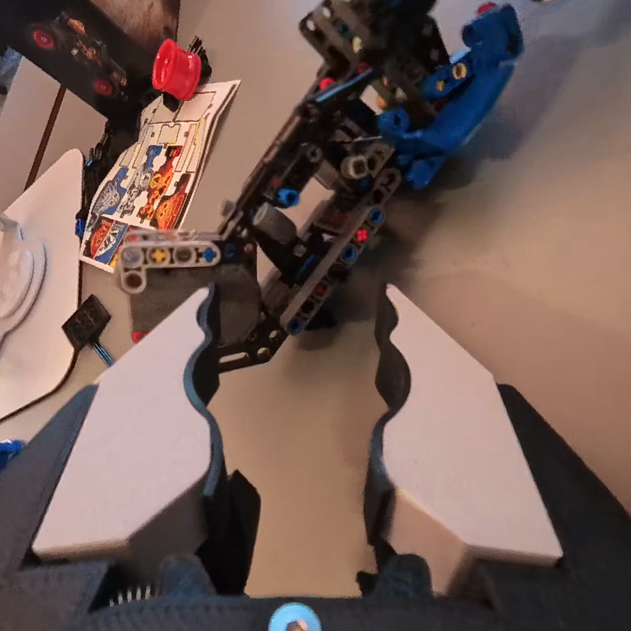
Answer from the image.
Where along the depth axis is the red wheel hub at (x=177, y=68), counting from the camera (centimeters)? Its depth is about 28.3 centimeters.
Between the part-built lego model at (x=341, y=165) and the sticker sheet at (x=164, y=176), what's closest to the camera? The part-built lego model is closer to the camera.
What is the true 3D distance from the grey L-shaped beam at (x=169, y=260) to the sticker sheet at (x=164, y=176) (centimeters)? Roughly 18.4 centimeters.
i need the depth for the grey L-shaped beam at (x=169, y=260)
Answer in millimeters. Roughly 136 millimeters from the viewpoint.
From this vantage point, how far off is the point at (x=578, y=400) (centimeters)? 13.4 centimeters, roughly.
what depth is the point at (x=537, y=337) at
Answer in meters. Maybe 0.145 meters.
